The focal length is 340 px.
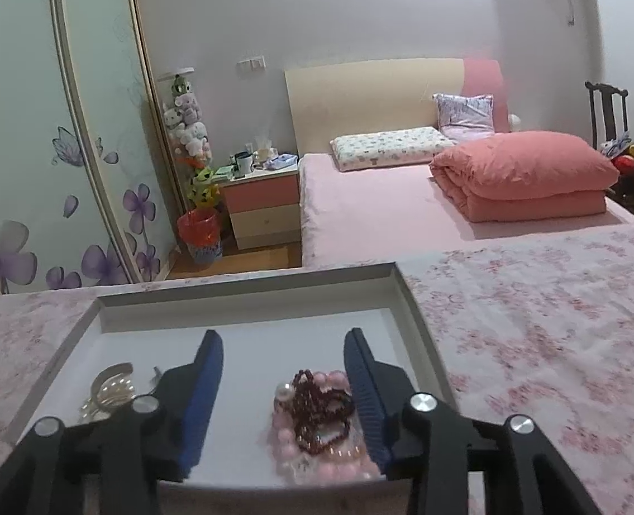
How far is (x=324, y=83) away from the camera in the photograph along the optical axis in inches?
75.71

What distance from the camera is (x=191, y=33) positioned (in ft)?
5.78

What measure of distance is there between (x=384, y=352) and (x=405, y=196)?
3.924ft

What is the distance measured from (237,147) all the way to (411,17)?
1473 millimetres

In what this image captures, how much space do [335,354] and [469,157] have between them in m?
1.06

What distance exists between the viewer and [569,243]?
14.31 inches

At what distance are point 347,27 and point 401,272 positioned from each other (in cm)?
209.6

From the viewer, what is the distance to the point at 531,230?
1017mm

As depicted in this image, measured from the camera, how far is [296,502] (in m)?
0.15

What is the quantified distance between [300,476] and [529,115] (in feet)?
8.97

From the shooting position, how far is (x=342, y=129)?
2043 millimetres

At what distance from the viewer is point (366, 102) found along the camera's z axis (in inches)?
77.66

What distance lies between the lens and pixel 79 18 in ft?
3.50

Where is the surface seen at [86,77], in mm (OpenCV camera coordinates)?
(-1080, -872, 1204)

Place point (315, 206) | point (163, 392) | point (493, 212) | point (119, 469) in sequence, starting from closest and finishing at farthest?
point (119, 469)
point (163, 392)
point (493, 212)
point (315, 206)

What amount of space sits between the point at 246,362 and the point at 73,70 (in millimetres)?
1573

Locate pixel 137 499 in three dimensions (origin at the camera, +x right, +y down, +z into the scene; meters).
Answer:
(-0.032, 0.045, 0.045)

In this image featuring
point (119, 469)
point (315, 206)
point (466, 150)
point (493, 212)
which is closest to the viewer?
point (119, 469)

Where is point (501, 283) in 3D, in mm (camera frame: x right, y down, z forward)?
(193, 27, 321)

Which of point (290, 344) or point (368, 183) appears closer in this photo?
point (290, 344)

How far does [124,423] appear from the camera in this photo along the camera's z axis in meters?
0.06

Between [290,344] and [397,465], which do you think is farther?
[290,344]

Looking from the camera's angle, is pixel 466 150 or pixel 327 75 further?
pixel 327 75
